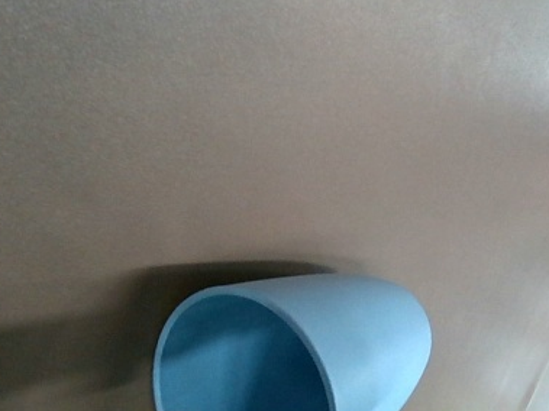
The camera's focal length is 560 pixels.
(1) By what amount is pixel [478, 129] deeper than pixel [70, 15] in cm?
Solution: 18.1 cm
(2) For pixel [478, 391] and pixel [155, 280], whose distance to the camera is larger?
Solution: Pixel [478, 391]
(3) does the cup located at [370, 343] exceed 40 cm in distance from the camera
Solution: No
(4) Check whether the distance from the camera to pixel [445, 129] is below 10 cm.
Solution: No
(5) How far away from the viewer does pixel [0, 295] sit in cm?
Solution: 16.2 cm
(6) How far away does pixel [448, 248] sit from the point where this was shot in cm?
Solution: 36.7 cm
(7) How far is pixel [478, 391] away from pixel [448, 248] in cm?
Solution: 30.9 cm
